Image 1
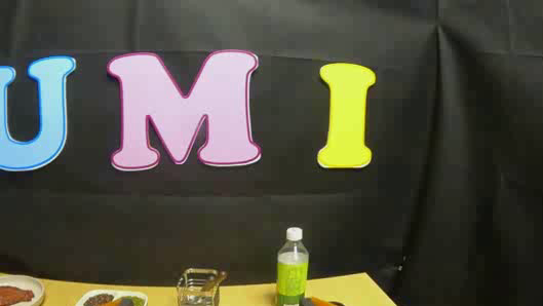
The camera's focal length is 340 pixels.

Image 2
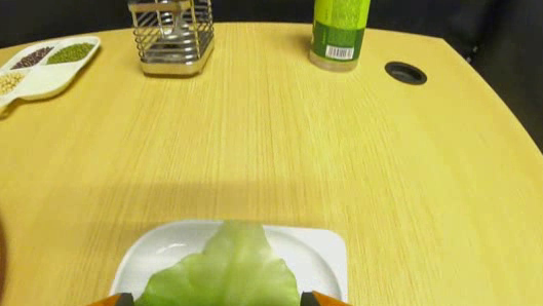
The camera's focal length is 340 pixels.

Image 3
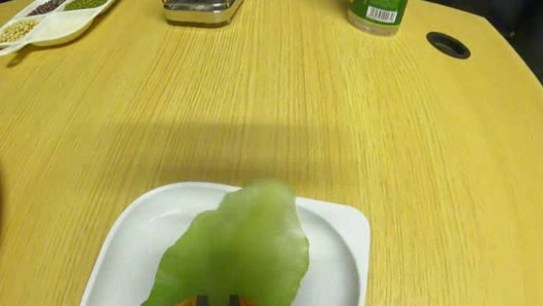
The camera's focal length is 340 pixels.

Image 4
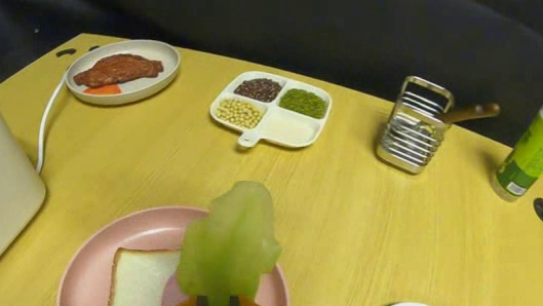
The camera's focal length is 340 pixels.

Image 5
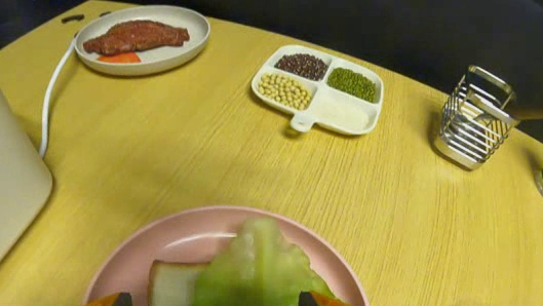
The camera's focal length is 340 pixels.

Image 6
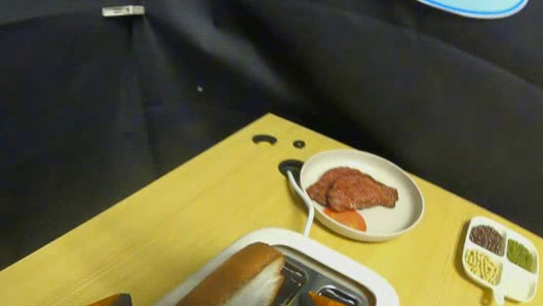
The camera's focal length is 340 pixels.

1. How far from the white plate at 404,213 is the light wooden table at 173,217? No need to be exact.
37 cm
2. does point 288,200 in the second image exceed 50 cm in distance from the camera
no
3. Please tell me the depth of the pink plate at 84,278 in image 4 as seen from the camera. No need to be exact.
25 cm
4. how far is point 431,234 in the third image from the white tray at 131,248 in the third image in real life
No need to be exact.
18 cm
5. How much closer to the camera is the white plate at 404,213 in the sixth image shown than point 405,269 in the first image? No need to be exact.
51 cm
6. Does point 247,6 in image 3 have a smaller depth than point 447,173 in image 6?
yes
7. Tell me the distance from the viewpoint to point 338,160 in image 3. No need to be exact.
23 cm
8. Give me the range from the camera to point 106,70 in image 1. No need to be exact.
75 cm
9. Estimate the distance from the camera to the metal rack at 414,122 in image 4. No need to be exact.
41 cm
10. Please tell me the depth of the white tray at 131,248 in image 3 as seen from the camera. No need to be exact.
17 cm
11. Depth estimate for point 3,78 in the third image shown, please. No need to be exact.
28 cm
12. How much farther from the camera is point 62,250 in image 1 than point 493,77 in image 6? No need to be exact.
26 cm
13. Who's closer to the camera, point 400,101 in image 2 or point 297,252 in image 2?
point 297,252 in image 2
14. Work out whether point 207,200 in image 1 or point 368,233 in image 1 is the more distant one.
point 368,233 in image 1
